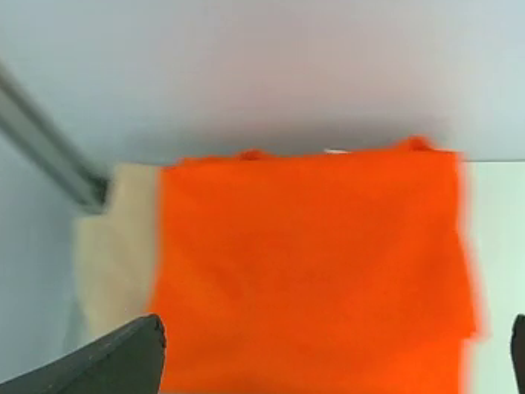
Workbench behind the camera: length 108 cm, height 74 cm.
Prompt: How far ahead of the fingertips, along the approach axis, is the orange shirt seen at [308, 275], in millimeters? Reply in plain English.
Response: Along the gripper's pointing direction, the orange shirt seen at [308, 275] lies ahead of the fingertips by 175 mm.

Prompt: After going 400 mm forward, am I still short of the spot seen at [115, 229]? Return a boolean.
Response: False

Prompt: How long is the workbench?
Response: The workbench is 108 cm long.

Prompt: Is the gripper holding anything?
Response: No, the gripper's dark fingers are apart and don't appear to be holding anything.

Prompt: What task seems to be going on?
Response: The gripper may be about to handle or fold the orange cloth, though the photo alone doesn't make this certain.

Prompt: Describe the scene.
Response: A bright orange piece of cloth lies in the middle of a pale surface, with something tan at its left side. A grey surface fills the background, with a darker diagonal bar at the left. Dark gripper fingers show at the lower left and right edges.

Prompt: For alignment with the orange shirt seen at [308, 275], would you move the gripper left or right? Reply in plain English.
Response: In this image, the orange shirt seen at [308, 275] sits on the gripper's left.

